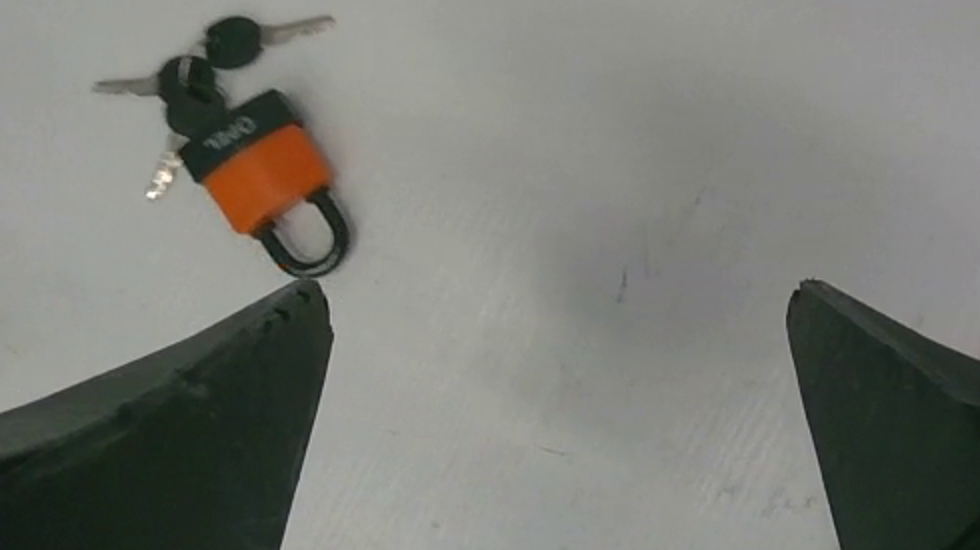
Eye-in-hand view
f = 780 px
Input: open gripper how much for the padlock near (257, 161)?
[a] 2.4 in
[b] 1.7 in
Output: b
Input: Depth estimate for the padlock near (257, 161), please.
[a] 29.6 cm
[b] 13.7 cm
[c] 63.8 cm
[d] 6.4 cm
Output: a
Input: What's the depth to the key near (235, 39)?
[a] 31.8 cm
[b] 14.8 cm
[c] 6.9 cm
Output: a
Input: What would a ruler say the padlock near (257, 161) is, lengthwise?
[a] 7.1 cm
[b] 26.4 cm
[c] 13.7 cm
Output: a
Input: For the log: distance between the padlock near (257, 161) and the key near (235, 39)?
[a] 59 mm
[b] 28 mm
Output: a
